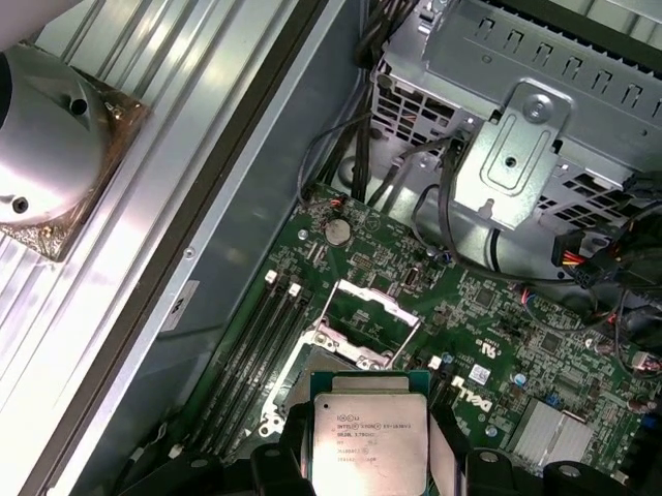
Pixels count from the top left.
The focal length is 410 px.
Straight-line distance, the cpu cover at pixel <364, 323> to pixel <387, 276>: 4.1 centimeters.
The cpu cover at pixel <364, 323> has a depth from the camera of 31.5 centimeters.
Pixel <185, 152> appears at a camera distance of 36.3 centimeters.
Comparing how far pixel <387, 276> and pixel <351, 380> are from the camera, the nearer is pixel <351, 380>.
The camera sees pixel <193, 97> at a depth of 36.6 centimeters.
